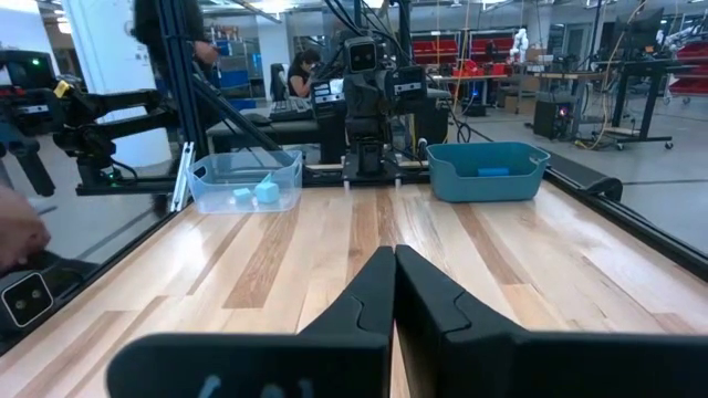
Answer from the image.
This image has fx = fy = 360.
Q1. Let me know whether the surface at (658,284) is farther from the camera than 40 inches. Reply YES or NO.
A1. NO.

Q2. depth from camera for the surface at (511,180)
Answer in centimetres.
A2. Estimated at 61.7 centimetres.

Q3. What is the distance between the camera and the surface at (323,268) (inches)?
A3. About 17.9 inches.

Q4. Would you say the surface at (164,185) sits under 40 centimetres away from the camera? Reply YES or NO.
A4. NO.

